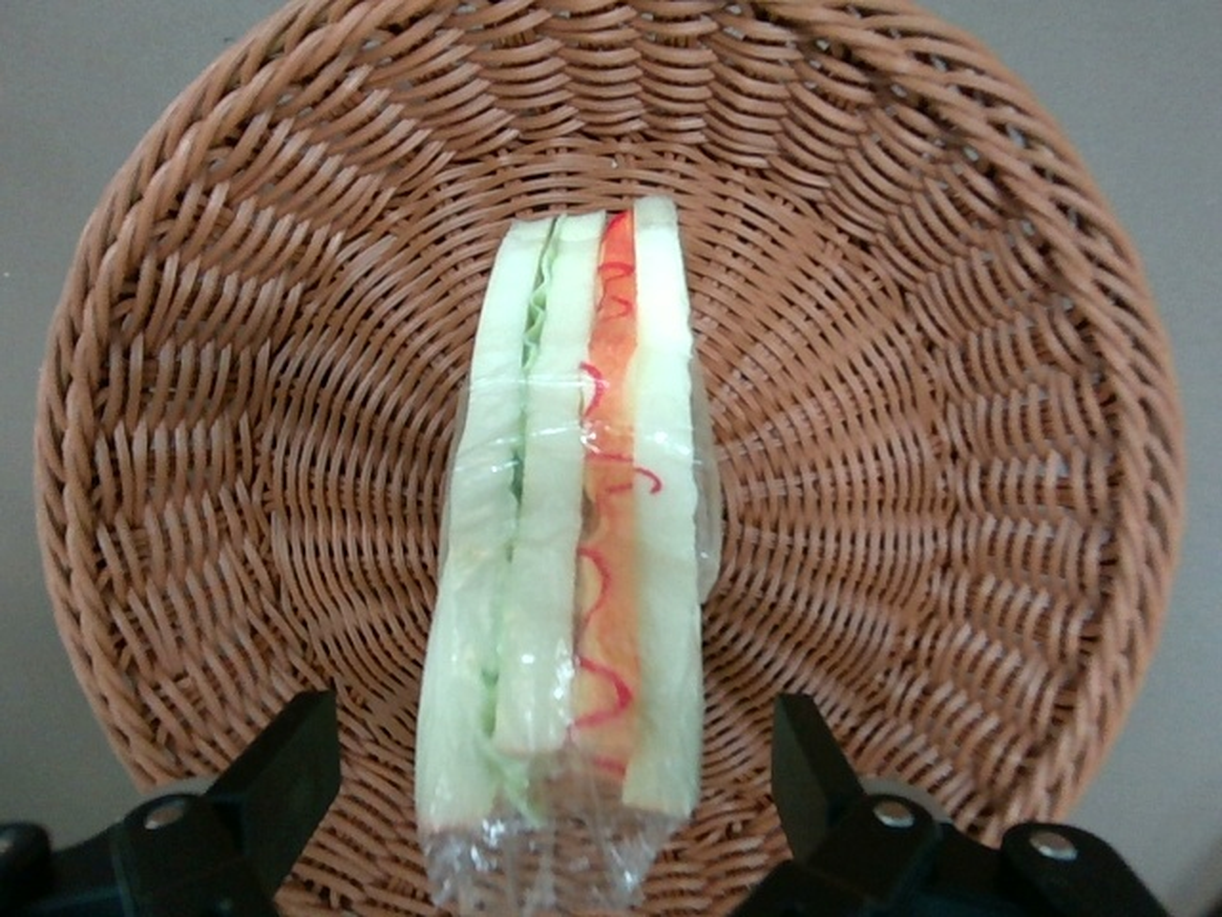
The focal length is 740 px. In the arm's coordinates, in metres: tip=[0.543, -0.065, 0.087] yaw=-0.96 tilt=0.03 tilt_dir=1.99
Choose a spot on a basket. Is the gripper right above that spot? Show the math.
Basket: at (936, 358)
Spot straight below the gripper: (561, 705)
Error right in the picture ~ 0.107 m
Error up in the picture ~ 0.074 m
Picture right, in the arm's axes = (cos(yaw), sin(yaw)) = (cos(-0.96), sin(-0.96)) = (0.574, -0.819)
Picture up, in the arm's axes = (-sin(yaw), cos(yaw)) = (0.819, 0.574)
Move = error right * picture right + error up * picture up = 0.107 * (0.574, -0.819) + 0.074 * (0.819, 0.574) = (0.122, -0.045) m
Target = tip + move = (0.543, -0.065) + (0.122, -0.045) = (0.665, -0.110) m
Length of the move = sqrt(0.122**2 + (-0.045)**2) = 0.130 m
Lined up (within 0.02 m)? 0.130 >= 0.02, so no
